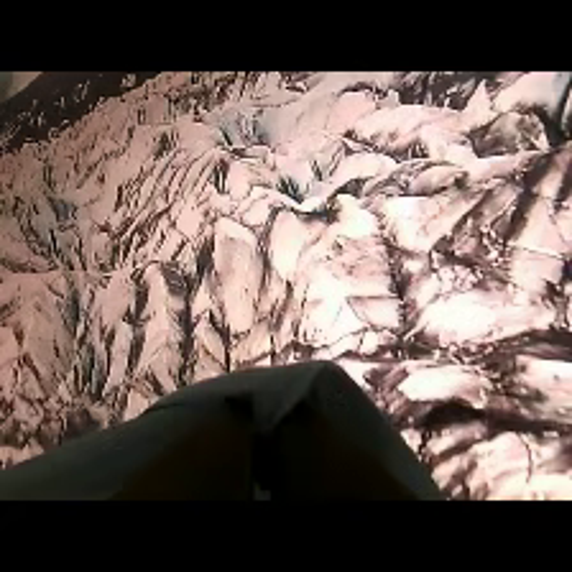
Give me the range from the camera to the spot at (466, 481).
0.243 m
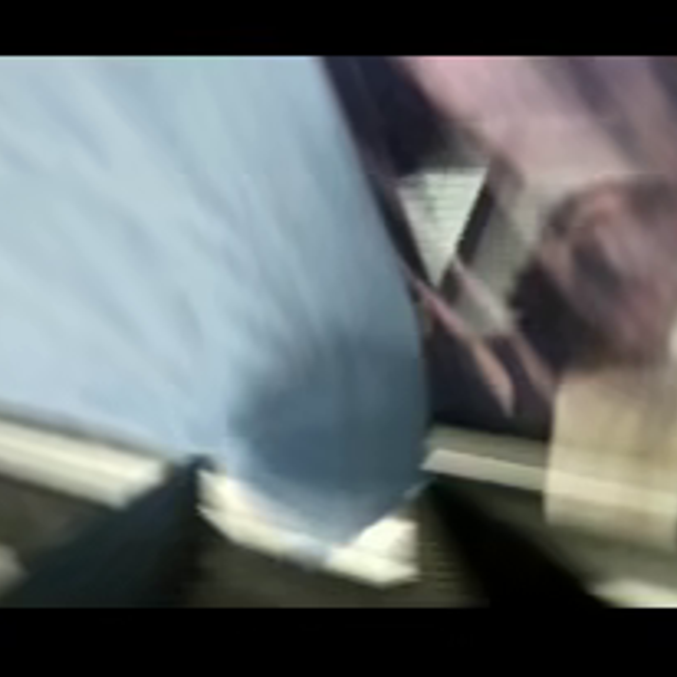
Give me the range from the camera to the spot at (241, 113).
0.122 m
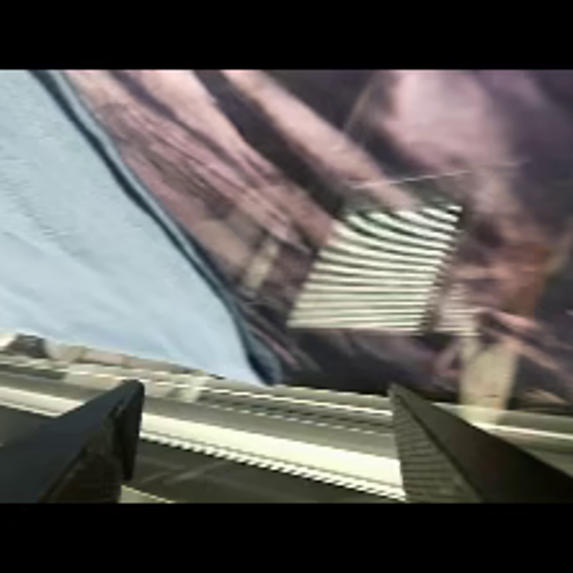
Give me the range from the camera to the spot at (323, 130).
0.150 m
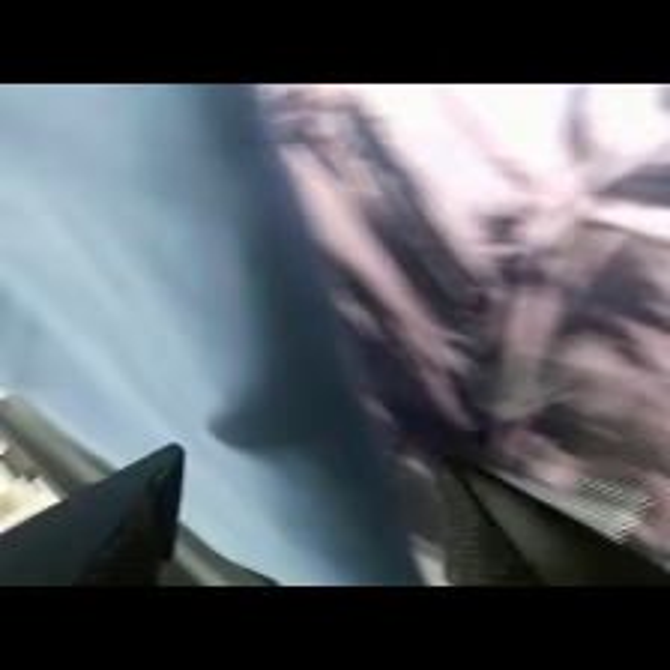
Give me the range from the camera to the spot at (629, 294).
0.114 m
